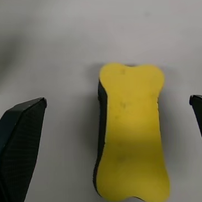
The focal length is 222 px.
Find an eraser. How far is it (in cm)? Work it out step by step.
Pixel: (133, 130)
Opposite edges: (131, 196), (136, 65)
Apparent span = √((136 − 131)² + (196 − 65)²) = 131 px
Actual span ≈ 6.6 cm
Depth = focal length × actual span ÷ apparent span = 222 × 6.6 ÷ 131 = 11.2 cm
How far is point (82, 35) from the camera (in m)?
0.136
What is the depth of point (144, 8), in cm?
14.2
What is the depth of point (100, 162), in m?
0.104
